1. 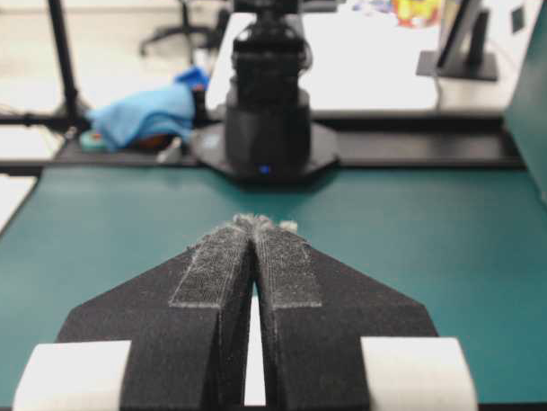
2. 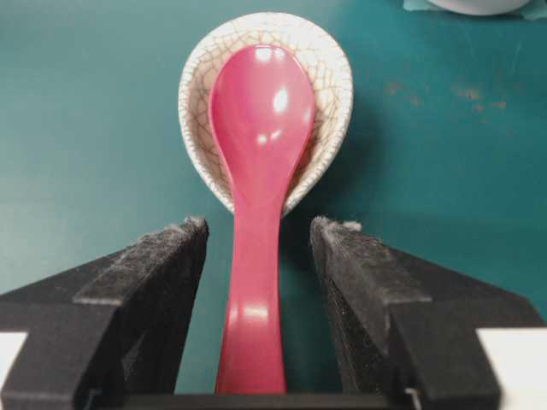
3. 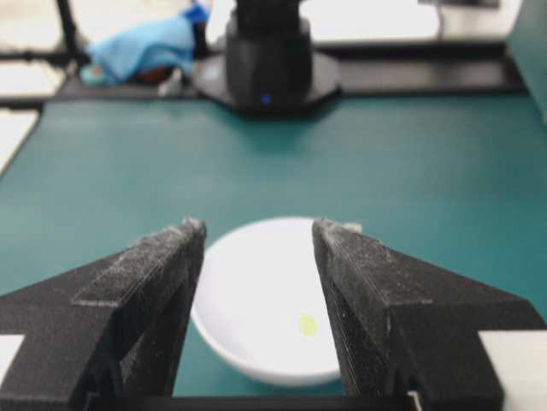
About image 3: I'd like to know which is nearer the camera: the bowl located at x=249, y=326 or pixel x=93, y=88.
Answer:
the bowl located at x=249, y=326
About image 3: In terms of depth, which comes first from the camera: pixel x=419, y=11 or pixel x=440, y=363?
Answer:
pixel x=440, y=363
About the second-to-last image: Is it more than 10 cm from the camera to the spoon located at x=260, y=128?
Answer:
yes
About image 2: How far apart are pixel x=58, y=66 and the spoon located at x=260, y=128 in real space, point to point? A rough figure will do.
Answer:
10 cm
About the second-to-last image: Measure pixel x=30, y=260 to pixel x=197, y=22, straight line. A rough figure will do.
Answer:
12 cm
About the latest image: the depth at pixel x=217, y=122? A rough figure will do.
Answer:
73 cm
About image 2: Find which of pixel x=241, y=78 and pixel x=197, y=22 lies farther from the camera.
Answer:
pixel x=197, y=22
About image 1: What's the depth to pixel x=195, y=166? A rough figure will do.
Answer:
83 cm
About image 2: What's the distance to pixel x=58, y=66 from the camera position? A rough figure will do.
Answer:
23 cm
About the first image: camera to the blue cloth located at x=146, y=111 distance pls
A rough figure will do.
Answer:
87 cm
